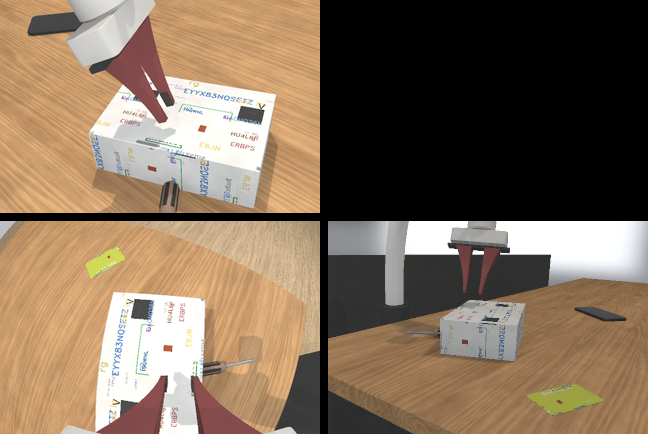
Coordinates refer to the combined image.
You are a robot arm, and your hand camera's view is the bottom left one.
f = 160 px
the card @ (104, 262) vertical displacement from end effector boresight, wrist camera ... Up 171 mm
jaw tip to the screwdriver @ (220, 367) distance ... 101 mm
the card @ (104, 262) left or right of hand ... Left
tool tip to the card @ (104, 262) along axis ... 172 mm
